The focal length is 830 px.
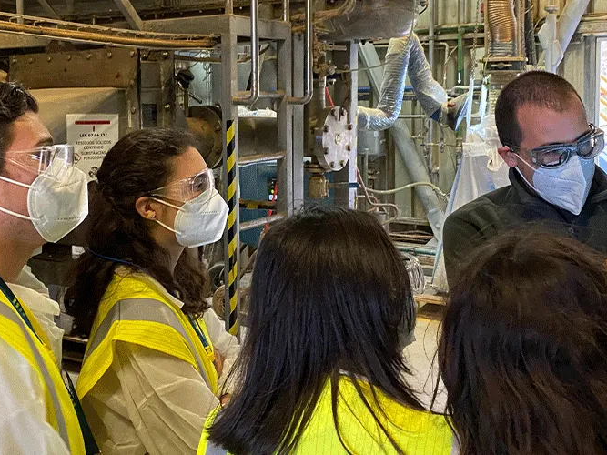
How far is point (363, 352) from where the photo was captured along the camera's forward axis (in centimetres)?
111

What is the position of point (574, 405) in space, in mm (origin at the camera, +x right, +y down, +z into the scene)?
(299, 197, 935)

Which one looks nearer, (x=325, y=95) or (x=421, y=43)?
(x=325, y=95)

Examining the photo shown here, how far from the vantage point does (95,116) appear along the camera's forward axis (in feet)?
12.2

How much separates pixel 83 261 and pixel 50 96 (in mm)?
2087

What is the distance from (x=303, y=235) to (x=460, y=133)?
6.19 metres

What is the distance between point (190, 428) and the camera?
1.63m

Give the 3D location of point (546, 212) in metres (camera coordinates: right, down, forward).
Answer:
(0.58, -0.04, 2.00)

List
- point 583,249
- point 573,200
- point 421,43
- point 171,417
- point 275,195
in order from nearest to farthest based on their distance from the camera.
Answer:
point 583,249, point 171,417, point 573,200, point 275,195, point 421,43

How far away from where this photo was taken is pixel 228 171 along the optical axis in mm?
3882

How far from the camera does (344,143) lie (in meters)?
4.93

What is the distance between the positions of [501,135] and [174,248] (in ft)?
2.76

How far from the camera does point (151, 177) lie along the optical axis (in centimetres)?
191

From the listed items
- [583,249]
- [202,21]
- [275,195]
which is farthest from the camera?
[275,195]

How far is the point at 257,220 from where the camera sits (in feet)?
13.9

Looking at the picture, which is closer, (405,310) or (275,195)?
(405,310)

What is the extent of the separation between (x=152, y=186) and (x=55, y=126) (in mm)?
1821

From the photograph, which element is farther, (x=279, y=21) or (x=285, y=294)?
(x=279, y=21)

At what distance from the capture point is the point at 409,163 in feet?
29.6

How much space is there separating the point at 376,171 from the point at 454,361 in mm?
8426

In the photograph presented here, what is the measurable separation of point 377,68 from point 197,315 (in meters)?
7.20

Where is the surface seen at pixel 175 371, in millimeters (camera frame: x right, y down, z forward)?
(-258, 290, 1647)

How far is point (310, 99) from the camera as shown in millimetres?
4540
